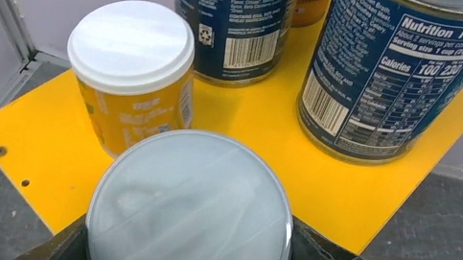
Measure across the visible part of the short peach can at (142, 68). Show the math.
Actual size ~ 6.2 cm
Edges: (81, 91), (193, 51)
Size in pixels = sqrt((193 - 81)**2 + (91 - 51)**2) = 119 px
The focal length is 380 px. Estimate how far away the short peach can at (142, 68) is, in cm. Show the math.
Distance from the camera = focal length * actual size / size in pixels = 380 * 6.2 / 119 = 19.8 cm
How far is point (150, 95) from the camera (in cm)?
18.9
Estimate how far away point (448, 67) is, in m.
0.171
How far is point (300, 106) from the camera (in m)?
0.251
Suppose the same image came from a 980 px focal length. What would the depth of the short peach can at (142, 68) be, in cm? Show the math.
Distance from the camera = focal length * actual size / size in pixels = 980 * 6.2 / 119 = 51.1 cm
